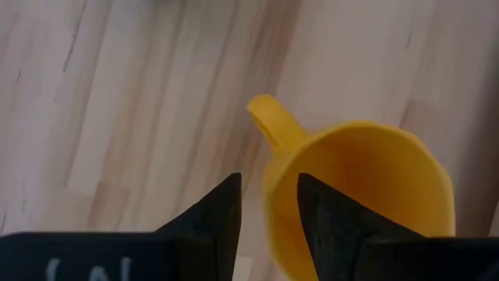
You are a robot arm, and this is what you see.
Input: how much left or right till im lined up with the yellow-dotted mug
A rough figure will do.
Output: 62 millimeters to the right
Input: Distance and direction, both horizontal and vertical, from the gripper's aim to the handle? A rough figure will do.
Output: 7 millimeters to the right / 15 millimeters up
Input: Distance the end effector must still advance to draw even with the yellow-dotted mug? A rough figure will do.
Output: 53 millimeters
